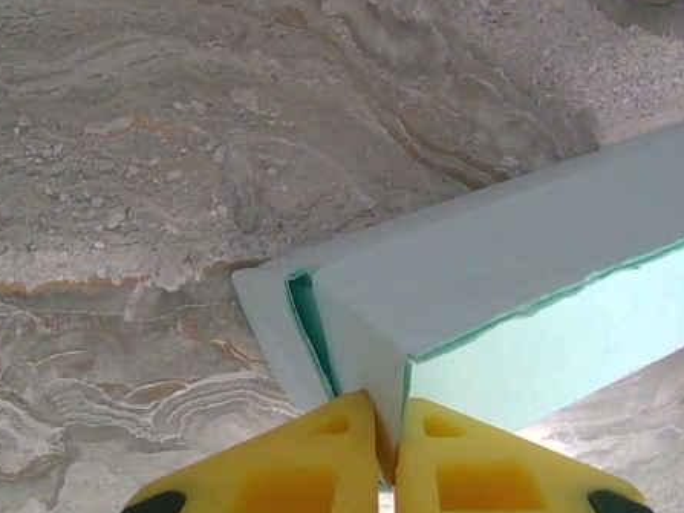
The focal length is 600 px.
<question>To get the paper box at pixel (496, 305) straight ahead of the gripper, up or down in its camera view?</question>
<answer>Up.</answer>
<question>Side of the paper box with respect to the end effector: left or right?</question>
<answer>Right.</answer>
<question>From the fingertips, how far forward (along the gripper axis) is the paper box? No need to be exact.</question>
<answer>16 mm.</answer>
